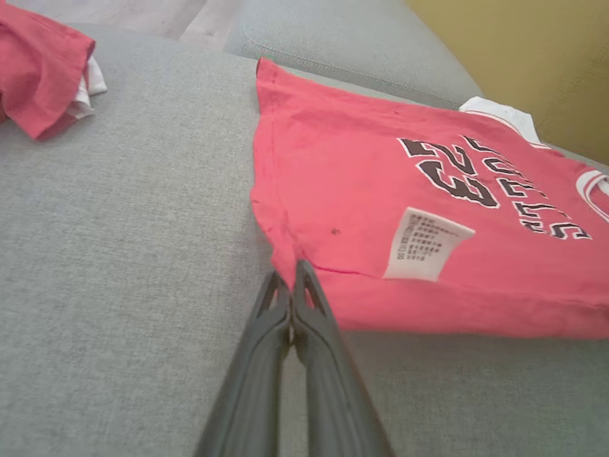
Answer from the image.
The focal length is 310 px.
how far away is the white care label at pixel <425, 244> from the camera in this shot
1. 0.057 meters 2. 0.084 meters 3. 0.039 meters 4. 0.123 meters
4
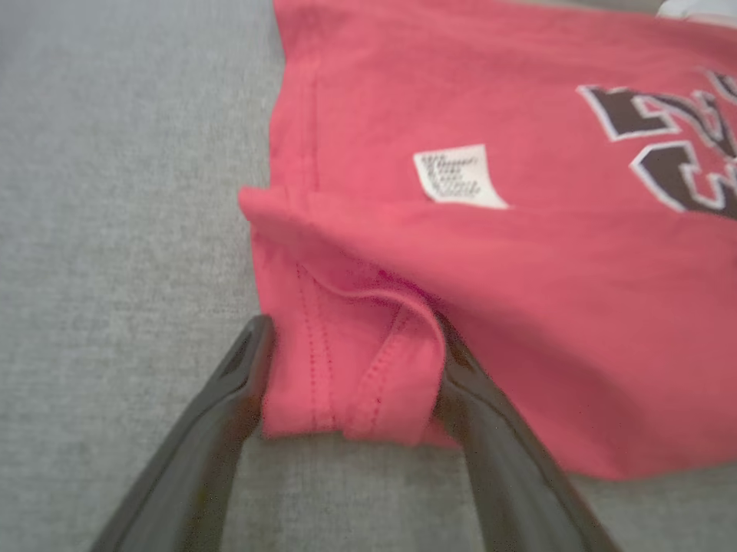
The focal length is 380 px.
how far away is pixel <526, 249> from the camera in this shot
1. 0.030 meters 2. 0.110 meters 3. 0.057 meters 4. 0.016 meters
2
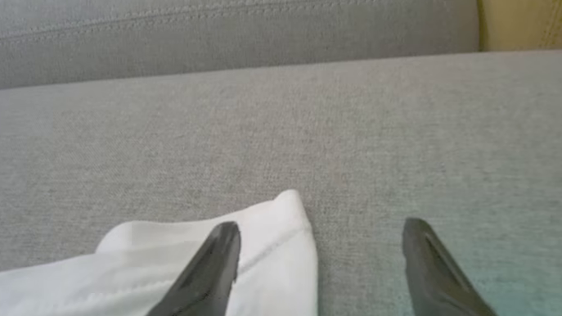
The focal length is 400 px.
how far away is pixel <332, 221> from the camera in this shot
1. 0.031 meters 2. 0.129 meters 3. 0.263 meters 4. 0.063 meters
2
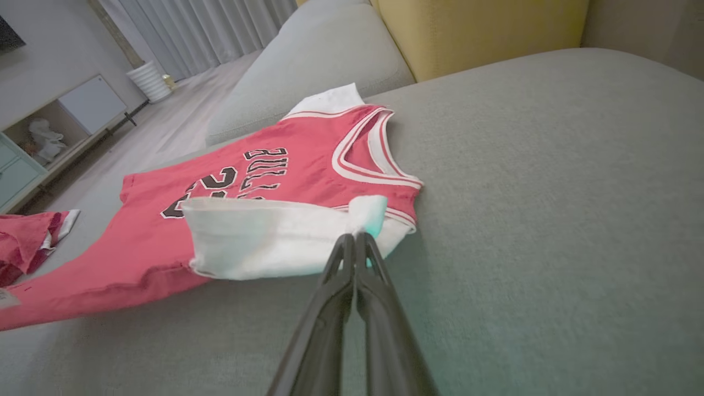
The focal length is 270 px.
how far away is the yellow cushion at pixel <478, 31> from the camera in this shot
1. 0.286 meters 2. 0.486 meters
2
